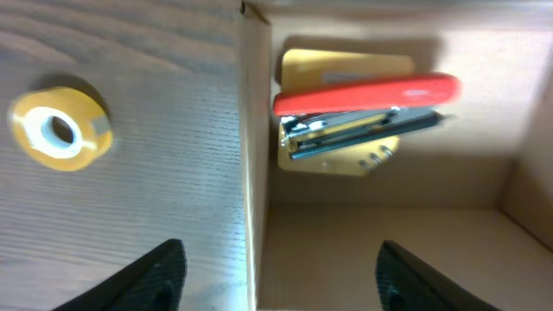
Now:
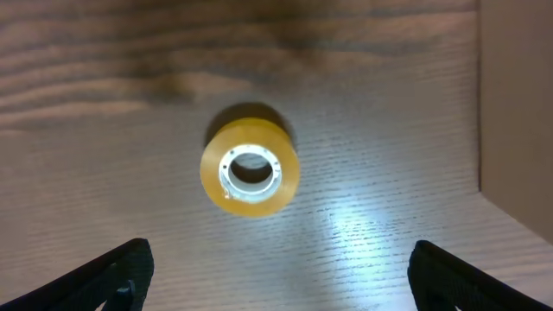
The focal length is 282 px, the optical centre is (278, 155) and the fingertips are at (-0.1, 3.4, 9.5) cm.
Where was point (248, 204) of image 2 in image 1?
[51, 157]
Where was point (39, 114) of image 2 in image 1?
out of view
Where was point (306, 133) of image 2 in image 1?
[119, 113]
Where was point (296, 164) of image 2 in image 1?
[102, 137]
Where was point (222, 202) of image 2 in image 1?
[29, 150]
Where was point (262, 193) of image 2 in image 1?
[64, 152]
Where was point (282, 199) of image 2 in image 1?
[81, 161]
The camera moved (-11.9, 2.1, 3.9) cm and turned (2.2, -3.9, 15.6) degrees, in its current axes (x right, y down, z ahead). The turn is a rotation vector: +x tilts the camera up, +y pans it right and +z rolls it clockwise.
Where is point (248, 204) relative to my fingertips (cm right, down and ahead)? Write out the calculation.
Match in image 1: (51, 157)
Lens distortion: small
With the camera's turn undone = (51, 157) rotated by (-2.2, 3.9, -15.6) degrees = (90, 223)
Disparity in x = 90 - 248 = -158 px
Pixels from centre = 90 - 278 = -188 px
Depth = (focal length × move right - pixels from centre × move ahead) / disparity = (282 × (-11.9) - (-188) × 3.9) / (-158) = (-3355.8 - (-733.2)) / (-158) = -2622.6 / (-158) = 16.6 cm
Right of the camera = (x - centre x) × depth / focal length = (248 - 278) × 16.6 / 282 = -1.8 cm
Down from the camera = (y - centre y) × depth / focal length = (204 - 155) × 16.6 / 282 = 2.9 cm
Offset = (right, down, depth) - fingertips = (-1.8, 2.9, 16.6) - (-0.1, 3.4, 9.5) = (-1.7, -0.5, 7.1) cm
Between the fingers? no
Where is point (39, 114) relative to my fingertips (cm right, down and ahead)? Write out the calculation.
Match in image 1: out of view, so can't triangulate
Estimated depth ≈ 16.0 cm
Right of the camera ≈ -13.8 cm
Down from the camera ≈ -2.4 cm
Offset = (right, down, depth) - fingertips = (-13.8, -2.4, 16.0) - (-0.1, 3.4, 9.5) = (-13.7, -5.8, 6.5) cm
Between the fingers? no
